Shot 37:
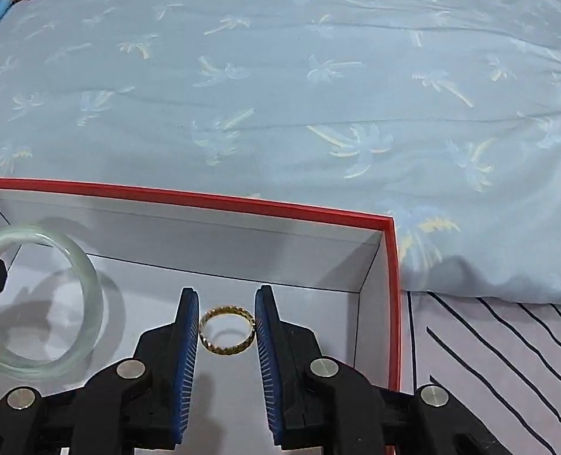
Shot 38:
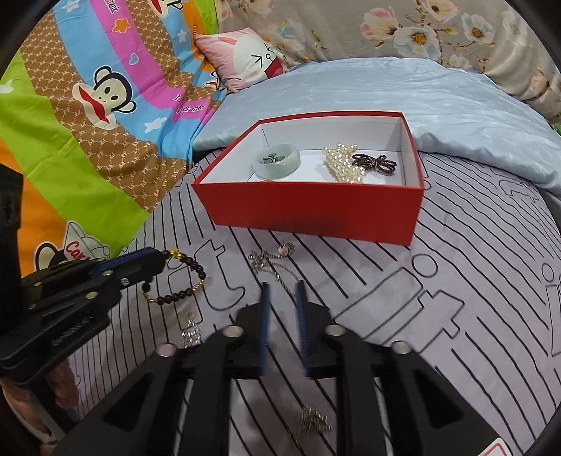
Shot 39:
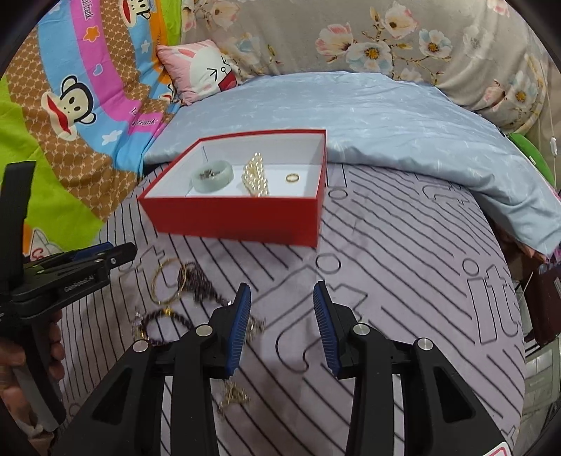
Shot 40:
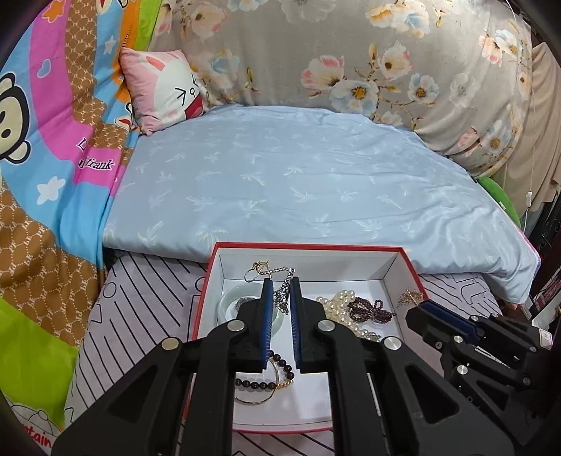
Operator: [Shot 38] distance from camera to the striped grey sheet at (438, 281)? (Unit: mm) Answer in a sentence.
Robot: The striped grey sheet at (438, 281) is at a depth of 144 mm.
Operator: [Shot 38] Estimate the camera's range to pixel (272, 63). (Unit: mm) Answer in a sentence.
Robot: The depth of pixel (272, 63) is 773 mm.
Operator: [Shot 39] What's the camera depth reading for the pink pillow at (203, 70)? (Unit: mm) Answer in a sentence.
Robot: From the lens, the pink pillow at (203, 70) is about 700 mm away.
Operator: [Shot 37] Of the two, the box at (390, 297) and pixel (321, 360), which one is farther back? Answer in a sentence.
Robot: Looking at the box at (390, 297) and pixel (321, 360), the one further back is the box at (390, 297).
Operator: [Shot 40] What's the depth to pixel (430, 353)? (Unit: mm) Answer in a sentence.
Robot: In camera coordinates, pixel (430, 353) has a depth of 156 mm.
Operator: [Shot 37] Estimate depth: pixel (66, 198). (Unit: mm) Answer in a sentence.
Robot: Pixel (66, 198) is at a depth of 159 mm.
